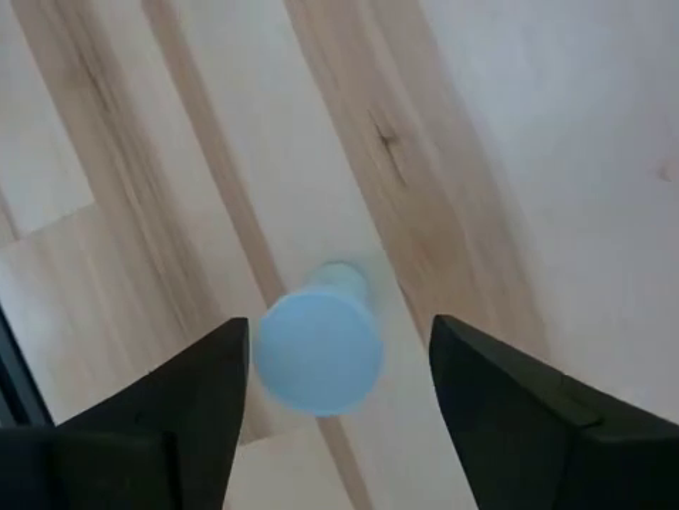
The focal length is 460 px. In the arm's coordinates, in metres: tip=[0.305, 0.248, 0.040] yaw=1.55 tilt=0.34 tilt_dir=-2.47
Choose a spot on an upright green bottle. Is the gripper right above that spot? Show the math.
Upright green bottle: at (320, 348)
Spot straight below the gripper: (339, 336)
Gap right in the image ≈ -0.002 m
Gap up in the image ≈ 0.002 m
Image right, in the arm's axes = (cos(yaw), sin(yaw)) = (cos(1.55), sin(1.55)) = (0.021, 1.000)
Image up, in the arm's axes = (-sin(yaw), cos(yaw)) = (-1.000, 0.021)
Move = gap right · image right + gap up · image up = -0.002 · (0.021, 1.000) + 0.002 · (-1.000, 0.021) = (-0.002, -0.002) m
New position = tip + move = (0.305, 0.248) + (-0.002, -0.002) = (0.303, 0.246) m
Length of the move = √((-0.002)² + (-0.002)²) = 0.003 m
Lined up (within 0.02 m)? 0.003 < 0.02, so yes
